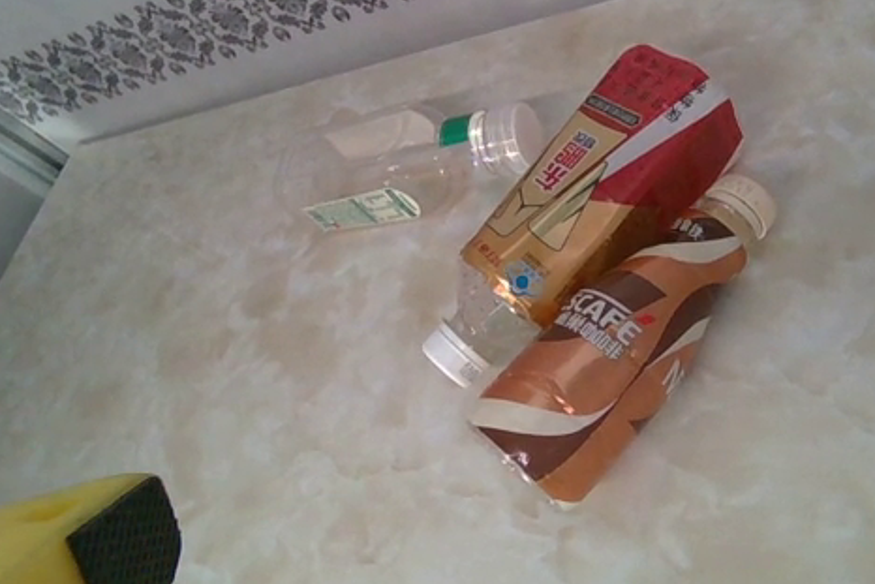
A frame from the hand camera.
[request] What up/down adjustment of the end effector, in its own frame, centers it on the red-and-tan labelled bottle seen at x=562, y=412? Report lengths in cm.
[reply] 11.2cm down.
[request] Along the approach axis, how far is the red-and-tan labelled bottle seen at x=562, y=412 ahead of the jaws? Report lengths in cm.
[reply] Roughly 15.5cm.
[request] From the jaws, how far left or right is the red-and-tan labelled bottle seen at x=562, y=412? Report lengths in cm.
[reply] 1.2cm to the right.
